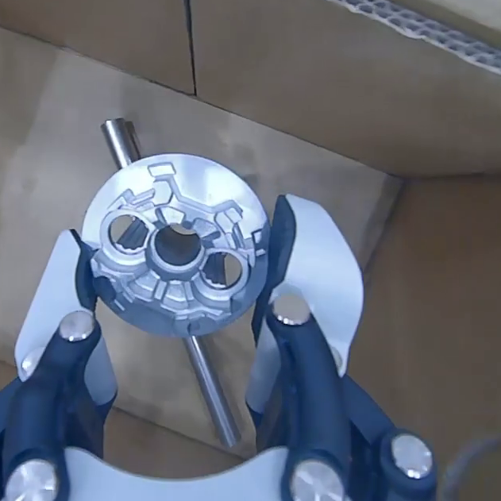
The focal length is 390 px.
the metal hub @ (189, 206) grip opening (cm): 5
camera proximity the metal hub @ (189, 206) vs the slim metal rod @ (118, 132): metal hub
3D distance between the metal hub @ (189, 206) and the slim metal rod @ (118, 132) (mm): 145
